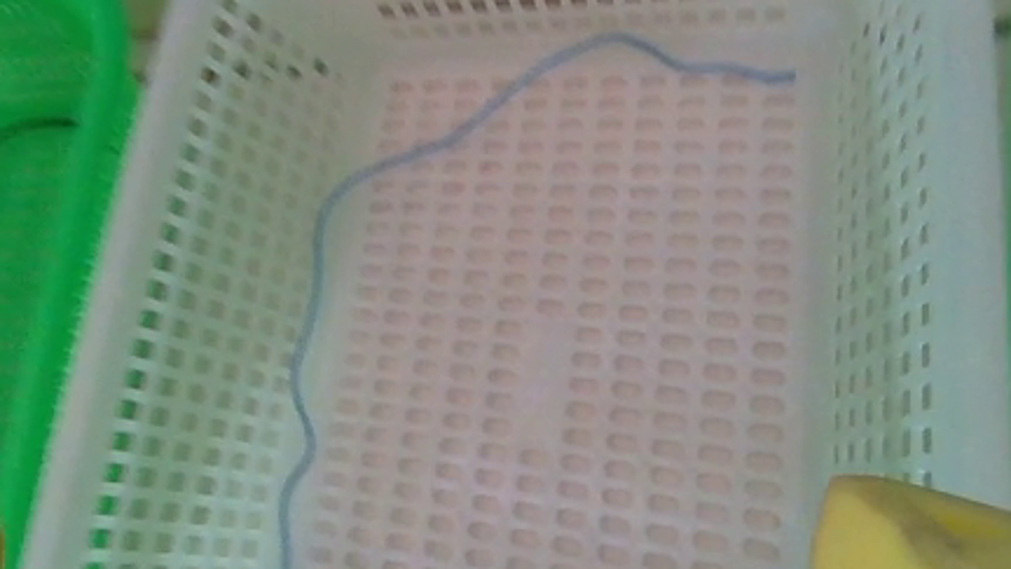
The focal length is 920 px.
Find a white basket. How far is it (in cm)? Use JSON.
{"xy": [670, 298], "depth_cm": 33.9}
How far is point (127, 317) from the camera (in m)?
0.313
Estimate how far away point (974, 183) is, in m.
0.222
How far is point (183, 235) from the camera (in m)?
0.332
